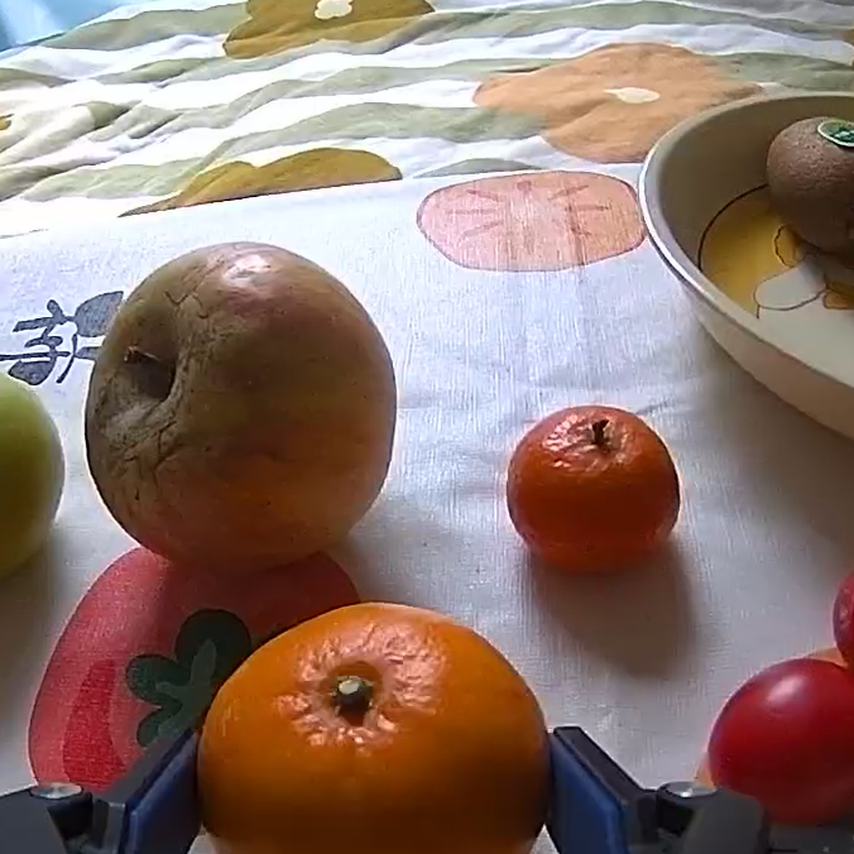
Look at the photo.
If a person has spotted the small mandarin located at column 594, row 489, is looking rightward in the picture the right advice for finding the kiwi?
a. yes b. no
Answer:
a.
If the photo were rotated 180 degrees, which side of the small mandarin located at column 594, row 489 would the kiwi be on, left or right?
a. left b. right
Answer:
a.
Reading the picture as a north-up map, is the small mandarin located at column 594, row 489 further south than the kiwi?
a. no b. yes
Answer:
b.
